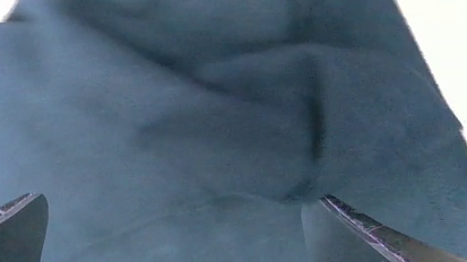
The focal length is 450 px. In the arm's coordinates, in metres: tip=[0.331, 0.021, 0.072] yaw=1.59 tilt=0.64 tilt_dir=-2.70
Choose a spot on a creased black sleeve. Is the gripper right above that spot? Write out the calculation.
Creased black sleeve: at (198, 95)
Going straight down, the gripper lands at: (210, 156)
Error right in the picture ≈ -0.004 m
Error up in the picture ≈ 0.026 m
Picture right, in the arm's axes = (cos(yaw), sin(yaw)) = (cos(1.59), sin(1.59)) = (-0.019, 1.000)
Picture up, in the arm's axes = (-sin(yaw), cos(yaw)) = (-1.000, -0.019)
Move = error right * picture right + error up * picture up = -0.004 * (-0.019, 1.000) + 0.026 * (-1.000, -0.019) = (-0.026, -0.004) m
New position = tip + move = (0.331, 0.021) + (-0.026, -0.004) = (0.305, 0.017) m
Length of the move = sqrt((-0.026)^2 + (-0.004)^2) = 0.026 m
Lined up (within 0.02 m)? 0.026 >= 0.02, so no
